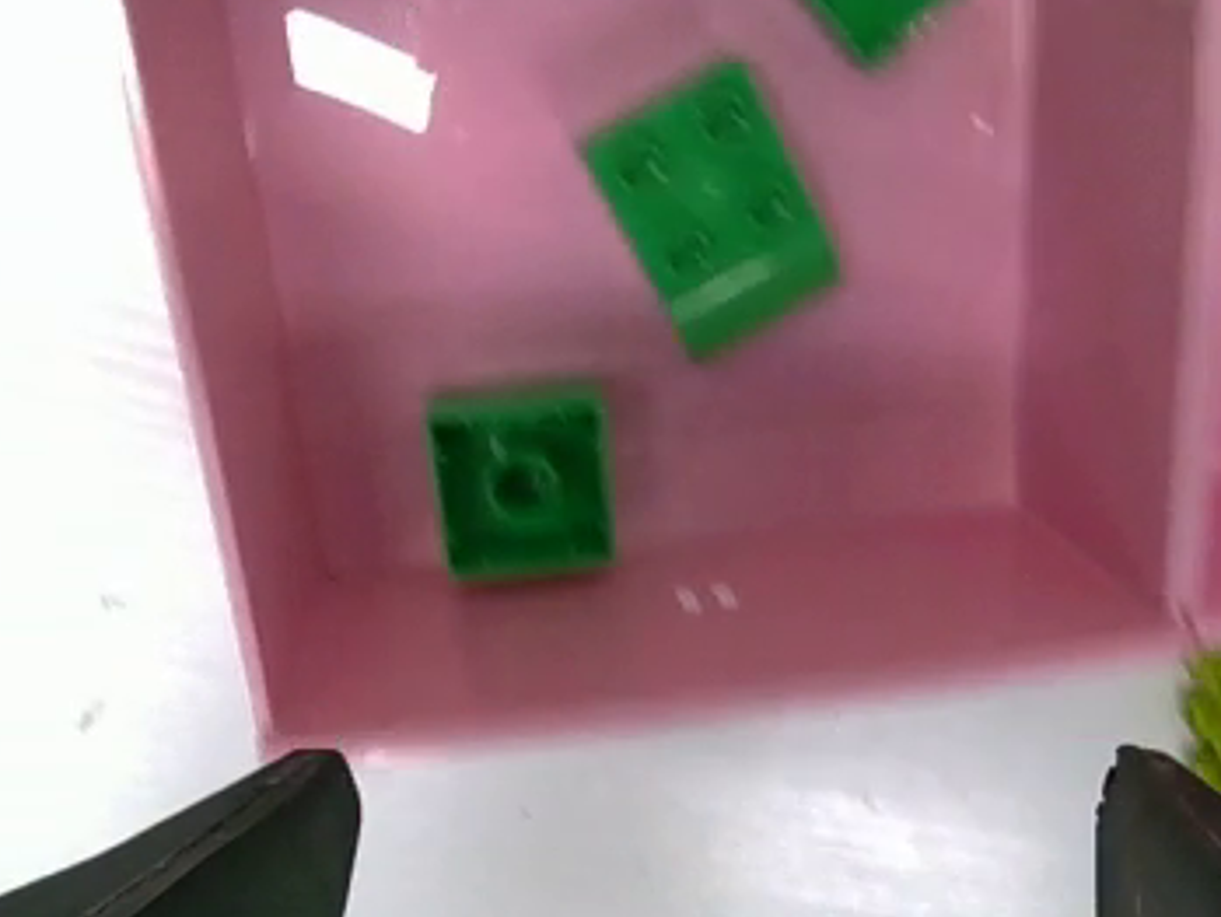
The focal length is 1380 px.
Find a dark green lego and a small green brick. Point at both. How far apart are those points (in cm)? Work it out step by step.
Dark green lego: at (694, 169), depth: about 23.7 cm
Small green brick: at (523, 456), depth: about 24.7 cm
Offset in the image plane: about 5.7 cm
Depth offset = 24.7 - 23.7 = 1.0 cm
Total distance = sqrt(offset in the image plane^2 + depth offset^2) = sqrt(5.7^2 + 1.0^2) = 5.8 cm
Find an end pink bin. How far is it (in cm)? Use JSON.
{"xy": [1191, 299], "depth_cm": 21.1}
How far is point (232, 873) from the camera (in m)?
0.11
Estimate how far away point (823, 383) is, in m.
0.27
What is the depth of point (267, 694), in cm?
20.5
